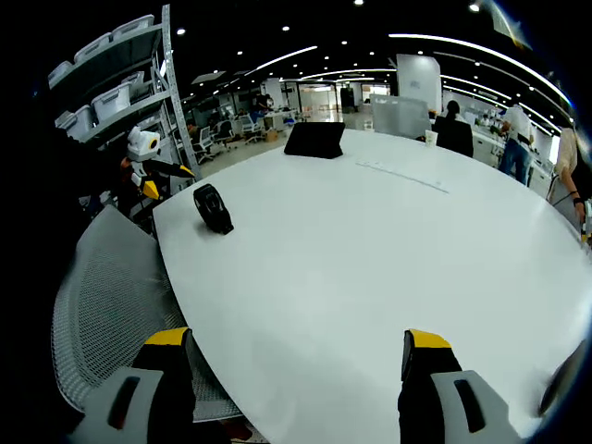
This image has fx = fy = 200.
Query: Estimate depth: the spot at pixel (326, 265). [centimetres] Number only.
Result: 25.5
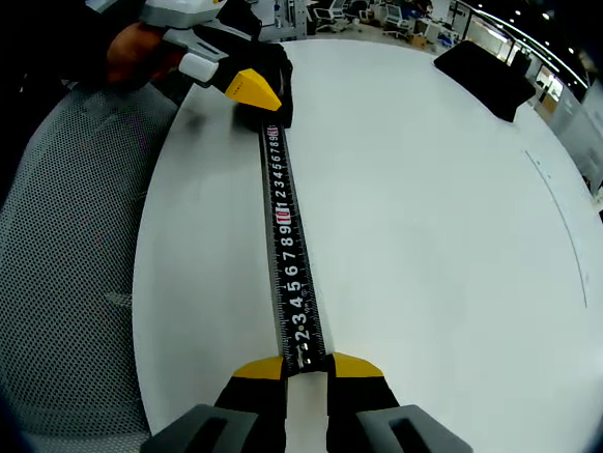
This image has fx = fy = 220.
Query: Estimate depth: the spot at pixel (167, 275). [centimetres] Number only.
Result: 14.6
